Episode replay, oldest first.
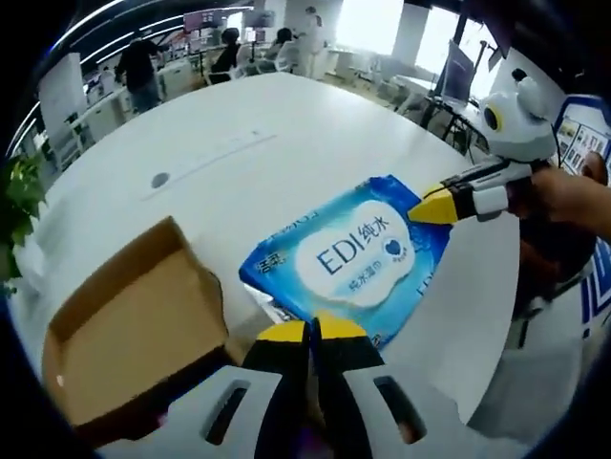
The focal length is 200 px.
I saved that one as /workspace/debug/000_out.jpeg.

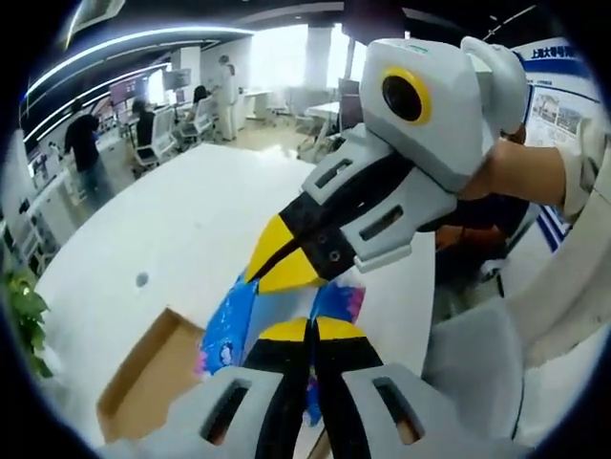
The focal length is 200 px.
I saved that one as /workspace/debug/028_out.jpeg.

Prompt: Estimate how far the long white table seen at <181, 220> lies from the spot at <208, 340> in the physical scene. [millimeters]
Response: approximately 505 mm

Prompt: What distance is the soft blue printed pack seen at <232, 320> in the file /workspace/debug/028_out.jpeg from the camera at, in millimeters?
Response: approximately 105 mm

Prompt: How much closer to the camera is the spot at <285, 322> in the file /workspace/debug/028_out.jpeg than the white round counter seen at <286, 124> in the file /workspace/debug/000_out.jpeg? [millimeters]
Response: 306 mm

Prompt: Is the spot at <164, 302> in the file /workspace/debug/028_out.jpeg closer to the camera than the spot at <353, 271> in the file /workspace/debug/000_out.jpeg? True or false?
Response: false

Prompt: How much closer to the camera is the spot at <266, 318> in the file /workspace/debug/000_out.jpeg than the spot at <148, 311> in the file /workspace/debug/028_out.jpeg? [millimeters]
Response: 103 mm

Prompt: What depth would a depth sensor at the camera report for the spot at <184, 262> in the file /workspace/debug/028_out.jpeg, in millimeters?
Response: approximately 388 mm

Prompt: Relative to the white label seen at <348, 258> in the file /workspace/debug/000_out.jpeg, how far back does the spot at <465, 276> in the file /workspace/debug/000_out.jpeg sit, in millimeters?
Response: approximately 81 mm

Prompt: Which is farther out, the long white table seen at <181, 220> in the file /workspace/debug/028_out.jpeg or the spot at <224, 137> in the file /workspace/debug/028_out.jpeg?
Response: the spot at <224, 137> in the file /workspace/debug/028_out.jpeg

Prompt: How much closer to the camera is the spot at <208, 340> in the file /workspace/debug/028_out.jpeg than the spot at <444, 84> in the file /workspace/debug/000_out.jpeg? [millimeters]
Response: 339 mm

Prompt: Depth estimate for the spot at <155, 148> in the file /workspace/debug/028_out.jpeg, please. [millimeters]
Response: approximately 1658 mm

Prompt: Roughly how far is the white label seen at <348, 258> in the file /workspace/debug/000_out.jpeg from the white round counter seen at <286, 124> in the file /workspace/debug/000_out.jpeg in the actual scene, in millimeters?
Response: approximately 372 mm

